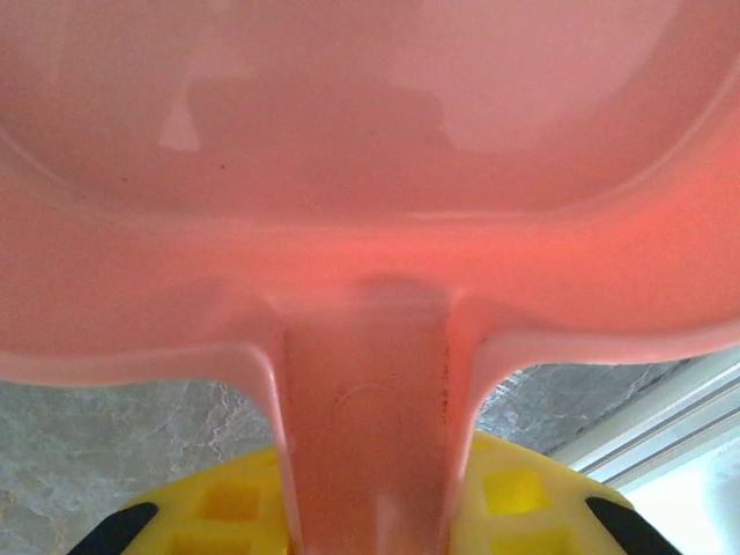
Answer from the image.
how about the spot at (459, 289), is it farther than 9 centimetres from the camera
No
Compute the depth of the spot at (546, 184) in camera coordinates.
About 7.9 centimetres
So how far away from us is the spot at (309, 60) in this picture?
About 7.2 centimetres
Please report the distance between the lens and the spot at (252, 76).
About 7.2 centimetres
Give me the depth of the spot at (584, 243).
About 7.4 centimetres
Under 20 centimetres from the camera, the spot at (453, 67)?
Yes
